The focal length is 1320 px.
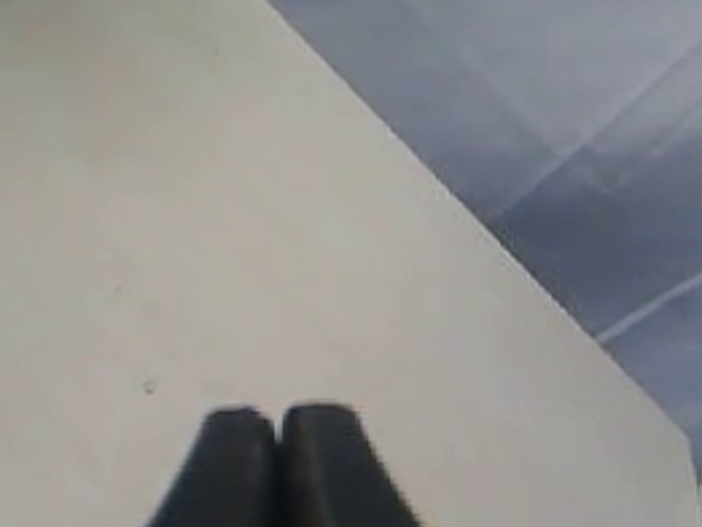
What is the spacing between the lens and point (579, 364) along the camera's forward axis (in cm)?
73.0

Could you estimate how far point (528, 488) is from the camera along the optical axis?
590mm

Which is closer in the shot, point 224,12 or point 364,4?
point 224,12

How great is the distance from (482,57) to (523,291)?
0.528 feet

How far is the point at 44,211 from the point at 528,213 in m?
0.479

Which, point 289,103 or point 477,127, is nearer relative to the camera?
point 289,103

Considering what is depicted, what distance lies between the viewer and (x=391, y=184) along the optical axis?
0.680 m

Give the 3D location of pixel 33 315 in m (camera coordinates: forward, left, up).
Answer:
(0.401, 0.096, -0.016)

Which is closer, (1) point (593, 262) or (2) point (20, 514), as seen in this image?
(2) point (20, 514)

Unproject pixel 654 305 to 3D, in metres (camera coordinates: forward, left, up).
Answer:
(0.882, -0.197, -0.026)

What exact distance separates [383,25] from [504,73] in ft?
0.262

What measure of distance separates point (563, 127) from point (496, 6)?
0.293 ft

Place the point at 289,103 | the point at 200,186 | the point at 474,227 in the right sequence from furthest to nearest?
the point at 474,227
the point at 289,103
the point at 200,186

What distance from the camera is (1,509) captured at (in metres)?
0.348

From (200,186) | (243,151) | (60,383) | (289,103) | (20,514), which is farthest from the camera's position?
(289,103)

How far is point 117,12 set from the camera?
55.8cm

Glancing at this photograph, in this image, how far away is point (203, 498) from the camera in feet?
0.324

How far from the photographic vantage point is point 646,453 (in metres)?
0.729

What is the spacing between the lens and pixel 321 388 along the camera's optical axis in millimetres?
507

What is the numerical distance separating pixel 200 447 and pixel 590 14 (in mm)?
712

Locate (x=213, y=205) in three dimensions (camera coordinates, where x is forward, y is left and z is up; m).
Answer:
(0.524, 0.055, 0.023)

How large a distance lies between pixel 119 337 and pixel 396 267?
0.217 metres

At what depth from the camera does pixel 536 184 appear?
2.788ft
